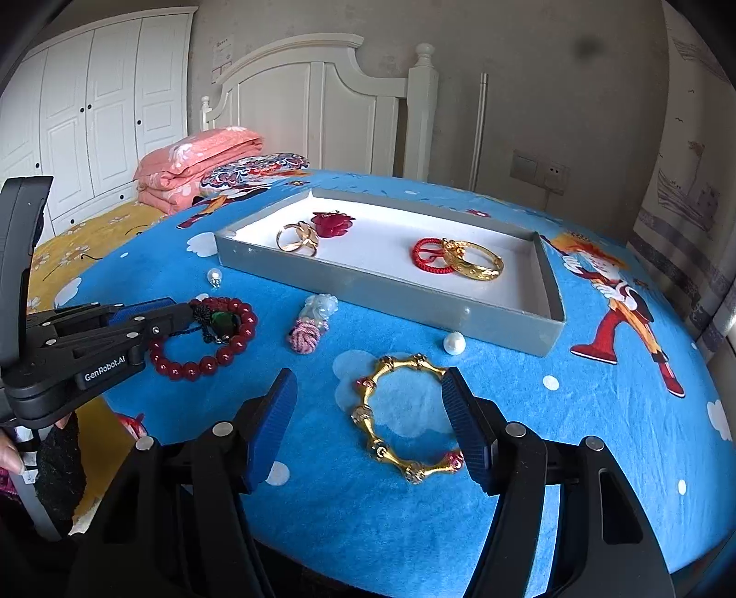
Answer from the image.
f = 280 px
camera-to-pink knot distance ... 173 millimetres
